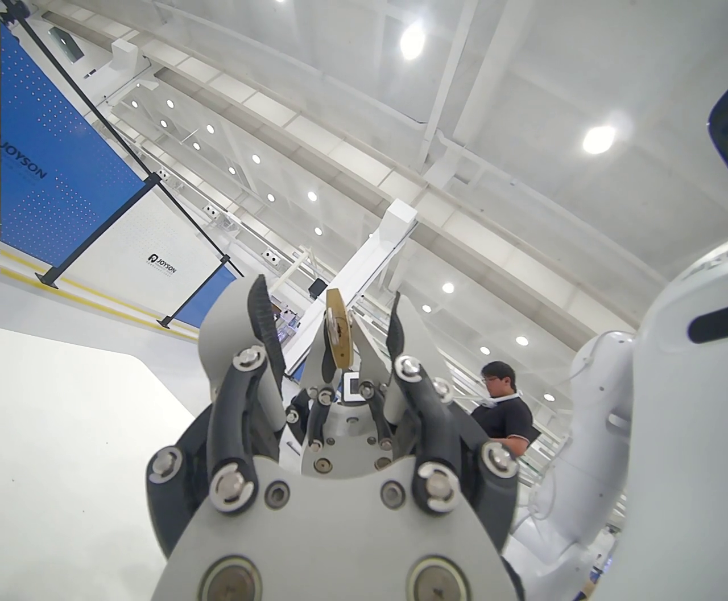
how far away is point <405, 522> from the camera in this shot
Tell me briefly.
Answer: The distance from the camera to point <405, 522> is 6.1 centimeters.
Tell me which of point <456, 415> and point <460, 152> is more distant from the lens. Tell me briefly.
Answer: When point <456, 415> and point <460, 152> are compared by camera distance, the farther is point <460, 152>.
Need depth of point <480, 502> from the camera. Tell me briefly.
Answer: Point <480, 502> sits 7.1 centimeters from the camera.
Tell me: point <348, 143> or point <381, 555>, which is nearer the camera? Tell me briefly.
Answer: Of point <348, 143> and point <381, 555>, the camera is closer to point <381, 555>.
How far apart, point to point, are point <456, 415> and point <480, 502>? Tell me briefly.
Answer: Point <456, 415> and point <480, 502> are 2.4 centimeters apart.
